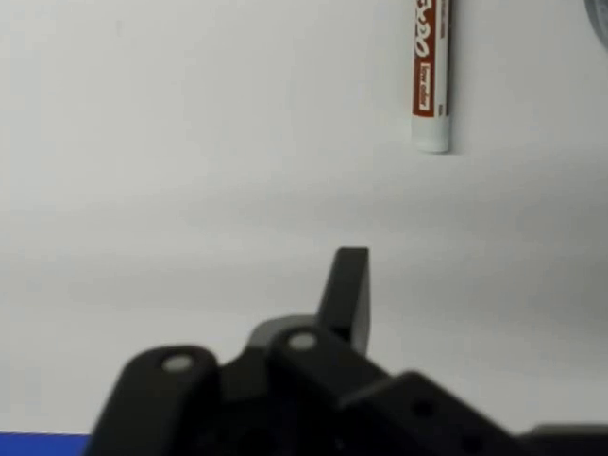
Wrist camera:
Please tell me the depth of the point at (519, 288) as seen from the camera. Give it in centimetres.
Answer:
35.5
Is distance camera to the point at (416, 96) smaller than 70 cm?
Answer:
yes
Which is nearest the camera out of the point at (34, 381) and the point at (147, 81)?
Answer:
point at (147, 81)
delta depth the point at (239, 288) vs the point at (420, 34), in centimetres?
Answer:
7.5
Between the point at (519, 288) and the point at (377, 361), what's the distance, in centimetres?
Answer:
8.9
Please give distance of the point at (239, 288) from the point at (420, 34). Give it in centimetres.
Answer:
16.5
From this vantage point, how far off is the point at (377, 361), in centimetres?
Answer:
38.6
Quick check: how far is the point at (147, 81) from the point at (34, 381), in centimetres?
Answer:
19.0
